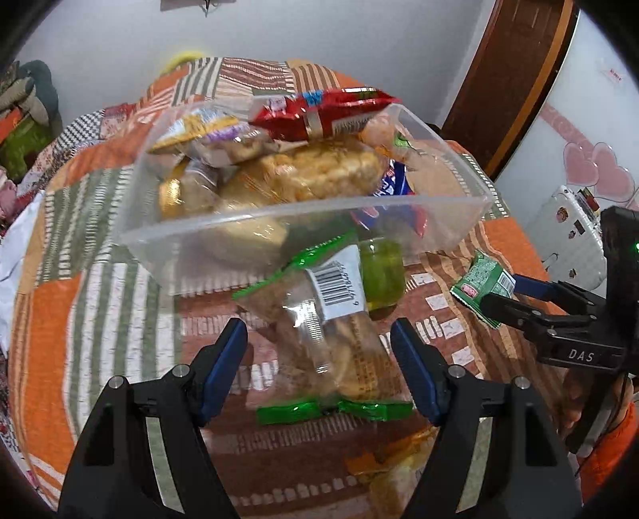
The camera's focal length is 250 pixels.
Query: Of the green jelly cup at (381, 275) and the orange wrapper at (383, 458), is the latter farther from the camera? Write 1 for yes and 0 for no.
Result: 0
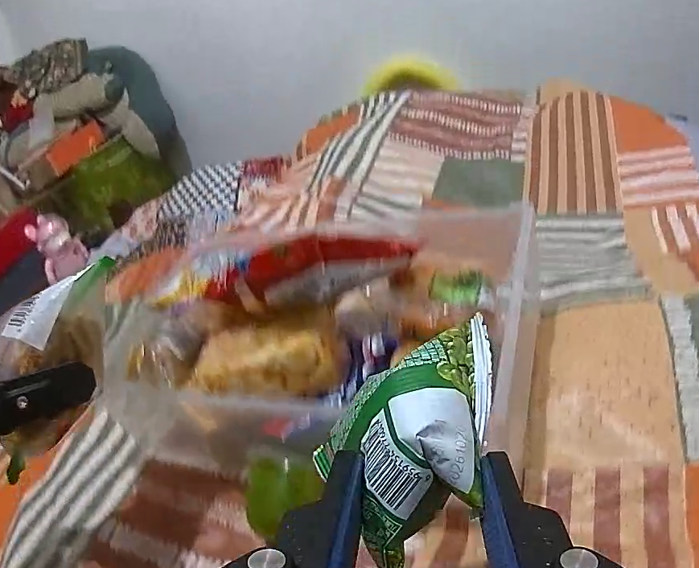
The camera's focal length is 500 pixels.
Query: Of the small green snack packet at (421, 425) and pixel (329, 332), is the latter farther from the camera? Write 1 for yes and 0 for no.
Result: 1
